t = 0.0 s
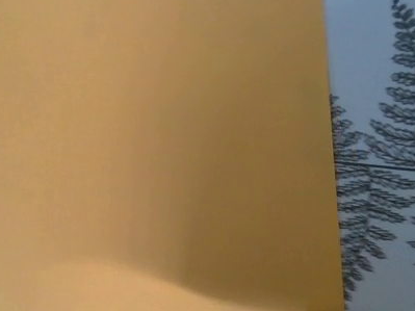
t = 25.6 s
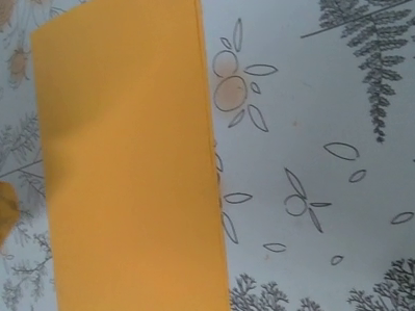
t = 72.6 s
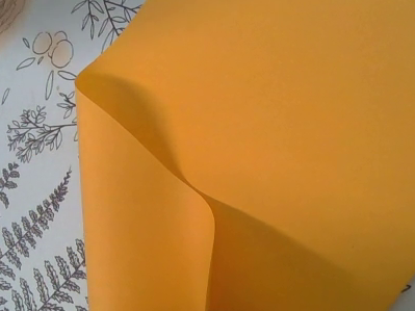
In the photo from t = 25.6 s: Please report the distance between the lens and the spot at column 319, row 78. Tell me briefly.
Roughly 11.7 cm from the viewpoint.
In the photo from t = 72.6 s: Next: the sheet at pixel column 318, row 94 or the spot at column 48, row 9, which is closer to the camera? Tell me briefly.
The sheet at pixel column 318, row 94, by the look of it.
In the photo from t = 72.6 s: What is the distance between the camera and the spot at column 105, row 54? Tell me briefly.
I'd estimate 12.5 cm.
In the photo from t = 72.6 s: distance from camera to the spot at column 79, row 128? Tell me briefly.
Estimated at 11.9 cm.
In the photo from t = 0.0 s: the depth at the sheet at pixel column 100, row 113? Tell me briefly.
Roughly 10.3 cm from the viewpoint.
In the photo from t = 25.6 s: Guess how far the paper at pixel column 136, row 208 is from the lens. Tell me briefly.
Roughly 16.2 cm.
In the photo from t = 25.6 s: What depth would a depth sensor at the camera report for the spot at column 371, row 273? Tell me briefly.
Around 10.8 cm.
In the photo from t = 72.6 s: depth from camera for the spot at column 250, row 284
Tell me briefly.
The depth is 9.1 cm.
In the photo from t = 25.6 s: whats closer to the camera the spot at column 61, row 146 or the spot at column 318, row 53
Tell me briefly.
The spot at column 318, row 53, by the look of it.
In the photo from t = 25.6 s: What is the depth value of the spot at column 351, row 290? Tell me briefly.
Close to 11.2 cm.
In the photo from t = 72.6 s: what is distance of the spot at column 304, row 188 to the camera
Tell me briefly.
It's about 9.2 cm away.
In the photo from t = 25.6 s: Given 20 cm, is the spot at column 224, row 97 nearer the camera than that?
yes
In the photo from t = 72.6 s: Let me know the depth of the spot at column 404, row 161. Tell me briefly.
Maybe 8.5 cm.
